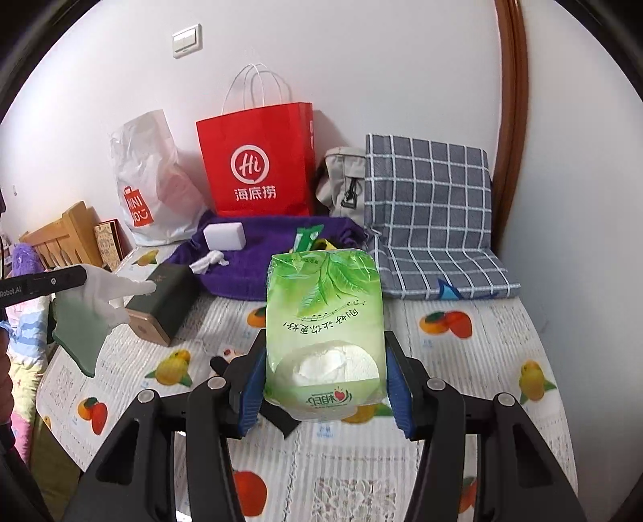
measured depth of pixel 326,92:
0.450 meters
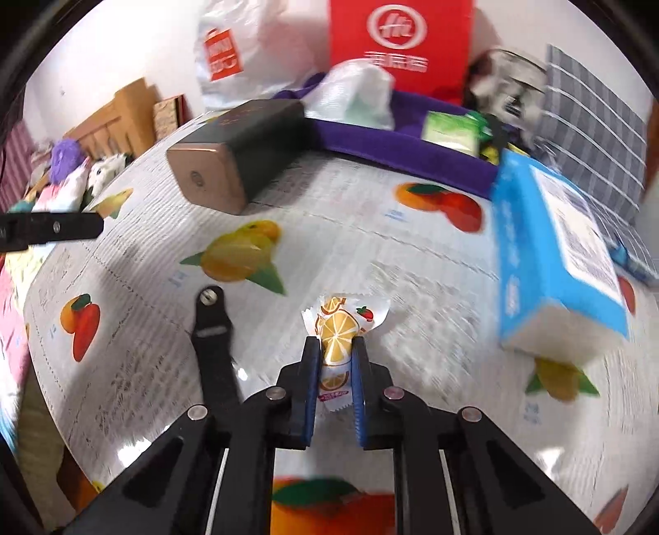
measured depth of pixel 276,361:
0.128 meters
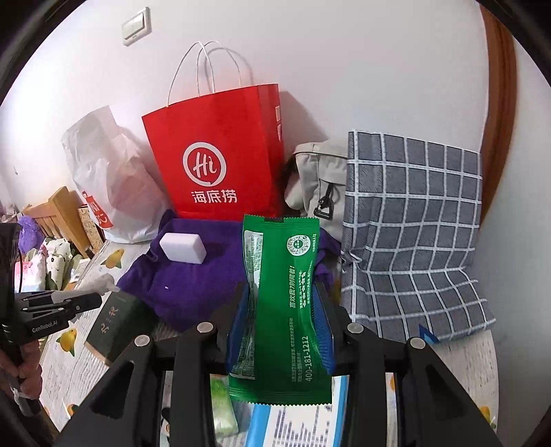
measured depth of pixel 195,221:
0.417 meters
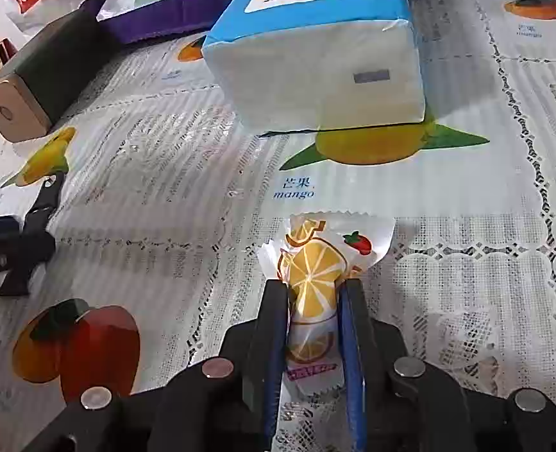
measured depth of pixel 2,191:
0.259 meters
